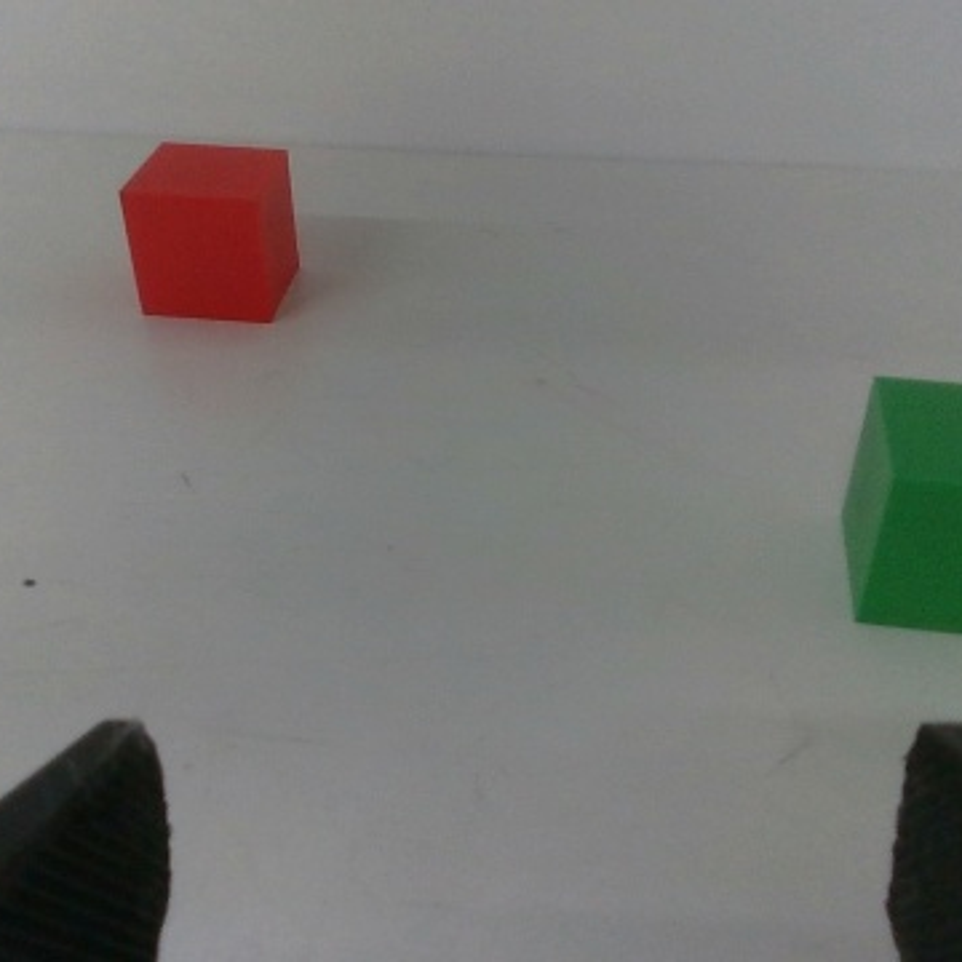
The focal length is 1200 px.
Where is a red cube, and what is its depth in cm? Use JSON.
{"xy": [209, 231], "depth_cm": 45.6}
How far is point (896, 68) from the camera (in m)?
0.583
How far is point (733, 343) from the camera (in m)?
0.467
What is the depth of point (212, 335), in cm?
47.5
